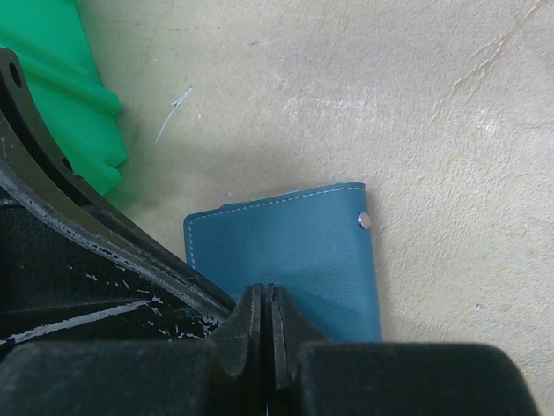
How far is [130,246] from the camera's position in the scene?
119mm

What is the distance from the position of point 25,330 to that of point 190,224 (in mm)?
80

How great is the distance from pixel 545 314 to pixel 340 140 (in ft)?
0.33

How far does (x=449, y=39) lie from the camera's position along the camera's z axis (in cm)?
15.5

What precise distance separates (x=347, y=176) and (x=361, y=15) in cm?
7.3

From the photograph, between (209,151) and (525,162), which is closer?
(525,162)

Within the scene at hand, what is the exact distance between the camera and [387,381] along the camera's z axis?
3.2cm

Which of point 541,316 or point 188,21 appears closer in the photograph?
point 541,316

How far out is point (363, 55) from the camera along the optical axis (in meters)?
0.17

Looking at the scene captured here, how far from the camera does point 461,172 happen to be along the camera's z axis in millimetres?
147

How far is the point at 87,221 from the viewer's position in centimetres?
10.9

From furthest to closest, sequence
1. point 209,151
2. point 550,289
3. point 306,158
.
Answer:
point 209,151, point 306,158, point 550,289

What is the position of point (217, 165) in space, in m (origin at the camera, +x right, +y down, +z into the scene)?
(-0.030, -0.021, 0.192)

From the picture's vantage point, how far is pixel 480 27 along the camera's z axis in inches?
5.93

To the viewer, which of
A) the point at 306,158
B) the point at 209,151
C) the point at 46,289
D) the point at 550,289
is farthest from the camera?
the point at 209,151

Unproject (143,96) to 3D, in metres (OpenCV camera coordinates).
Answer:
(-0.076, -0.064, 0.218)

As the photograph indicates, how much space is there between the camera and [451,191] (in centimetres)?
14.7

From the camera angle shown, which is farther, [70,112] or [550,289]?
[70,112]

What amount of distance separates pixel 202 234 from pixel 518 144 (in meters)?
0.13

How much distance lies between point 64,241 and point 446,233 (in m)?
0.13

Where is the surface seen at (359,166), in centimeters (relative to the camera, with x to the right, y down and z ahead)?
(3.5, -1.8, 16.3)

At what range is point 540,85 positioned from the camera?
14.0 centimetres

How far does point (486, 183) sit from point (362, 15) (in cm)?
9.1
